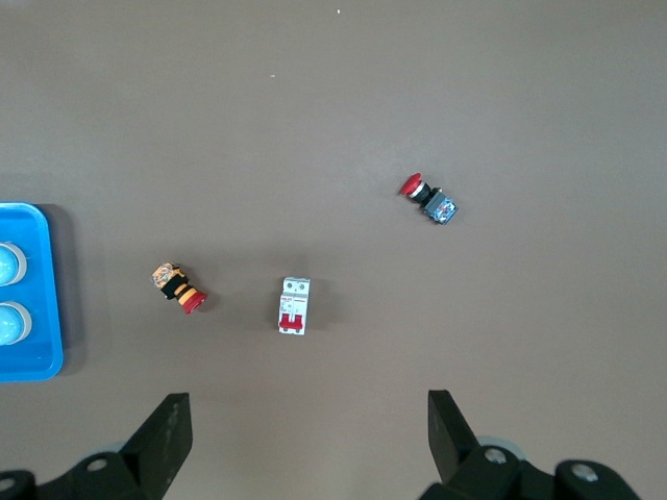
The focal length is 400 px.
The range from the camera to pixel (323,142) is 58.3 centimeters.
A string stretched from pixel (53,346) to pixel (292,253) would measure 37.5 centimeters.
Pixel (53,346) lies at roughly 58.6 centimeters from the camera.
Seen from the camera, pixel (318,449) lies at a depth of 64.0 centimeters.
